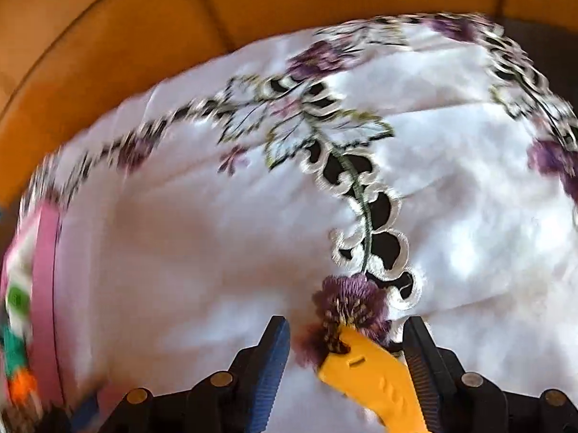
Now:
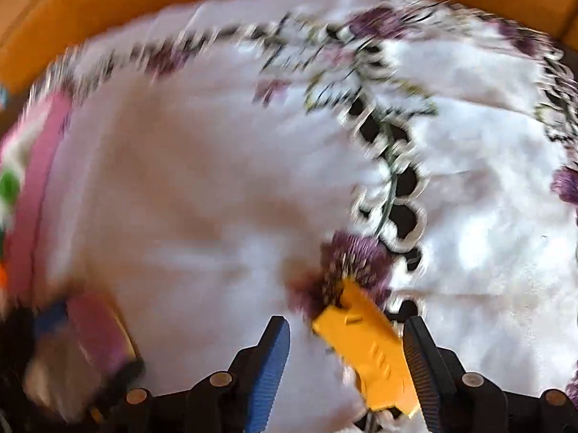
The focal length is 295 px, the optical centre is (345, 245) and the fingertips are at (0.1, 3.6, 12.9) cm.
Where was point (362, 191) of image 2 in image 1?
[339, 233]
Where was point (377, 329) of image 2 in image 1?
[381, 364]
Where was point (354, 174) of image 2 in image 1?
[327, 219]
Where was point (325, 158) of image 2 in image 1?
[297, 211]
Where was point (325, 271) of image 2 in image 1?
[323, 320]
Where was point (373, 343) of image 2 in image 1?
[380, 378]
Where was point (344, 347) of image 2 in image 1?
[354, 389]
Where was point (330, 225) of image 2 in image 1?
[317, 274]
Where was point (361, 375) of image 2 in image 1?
[377, 412]
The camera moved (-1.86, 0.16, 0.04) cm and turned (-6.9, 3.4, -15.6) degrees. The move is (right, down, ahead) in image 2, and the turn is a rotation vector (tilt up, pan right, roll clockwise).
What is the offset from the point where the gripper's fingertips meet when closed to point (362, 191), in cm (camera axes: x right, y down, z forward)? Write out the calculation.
Match in image 1: (339, 233)
Lens distortion: small
Corrected for the turn = (339, 233) rotated by (6.9, -3.4, 15.6) degrees = (330, 194)
Parallax in x = 330 - 362 = -32 px
Pixels from centre = 330 - 345 = -15 px
Depth = (focal length * move right - pixels from centre * move ahead) / parallax = (295 * (-1.86) - (-15) * 0.04) / (-32) = (-548.7 - (-0.6)) / (-32) = -548.1 / (-32) = 17.1 cm
Right of the camera = (x - centre x) * depth / focal length = (362 - 345) * 17.1 / 295 = 1.0 cm
Down from the camera = (y - centre y) * depth / focal length = (191 - 245) * 17.1 / 295 = -3.1 cm
Offset = (right, down, depth) - fingertips = (1.0, -3.1, 17.1) - (0.1, 3.6, 12.9) = (0.9, -6.7, 4.2) cm
Between the fingers? no
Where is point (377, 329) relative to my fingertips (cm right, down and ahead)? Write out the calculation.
Match in image 1: (381, 364)
Lens distortion: small
Corrected for the turn = (381, 364) rotated by (6.9, -3.4, 15.6) degrees = (335, 327)
Parallax in x = 335 - 377 = -42 px
Pixels from centre = 335 - 345 = -10 px
Depth = (focal length * move right - pixels from centre * move ahead) / parallax = (295 * (-1.86) - (-10) * 0.04) / (-42) = (-548.7 - (-0.4)) / (-42) = -548.3 / (-42) = 13.1 cm
Right of the camera ≈ 1.5 cm
Down from the camera ≈ 3.9 cm
Offset = (right, down, depth) - fingertips = (1.5, 3.9, 13.1) - (0.1, 3.6, 12.9) = (1.4, 0.3, 0.2) cm
Between the fingers? yes
